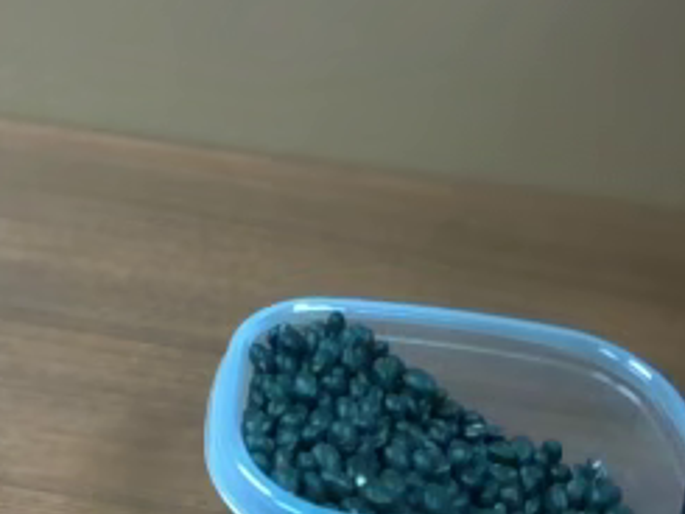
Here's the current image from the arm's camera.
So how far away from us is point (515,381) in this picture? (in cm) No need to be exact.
It's roughly 35 cm from the lens.
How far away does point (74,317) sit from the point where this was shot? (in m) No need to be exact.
About 0.43 m.
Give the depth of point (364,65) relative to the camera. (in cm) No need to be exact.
60 cm.
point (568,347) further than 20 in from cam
No
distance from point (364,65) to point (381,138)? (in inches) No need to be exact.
The distance is about 2 in.
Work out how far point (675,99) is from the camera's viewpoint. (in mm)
About 623 mm from the camera.
